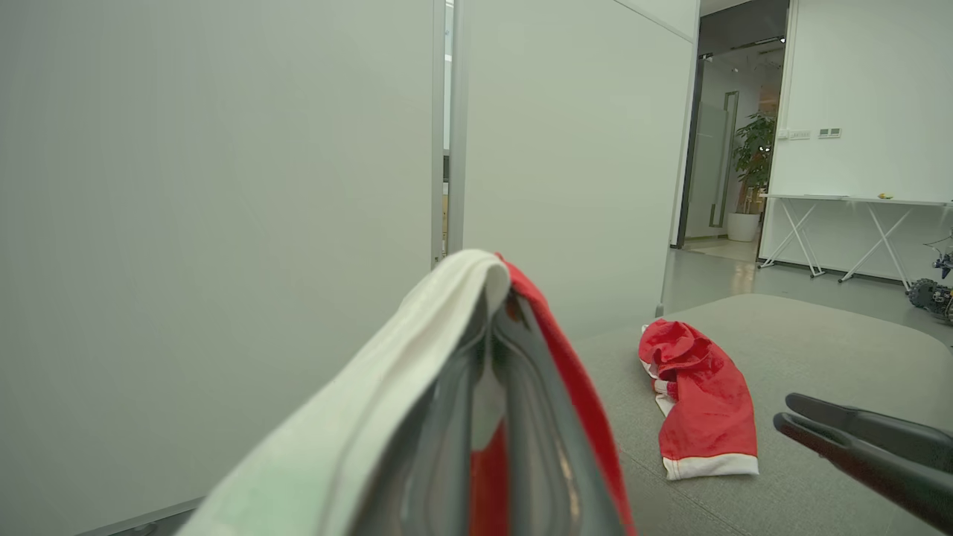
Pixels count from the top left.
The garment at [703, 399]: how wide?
Approx. 5.0 in
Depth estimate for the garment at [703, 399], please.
Approx. 19.4 in
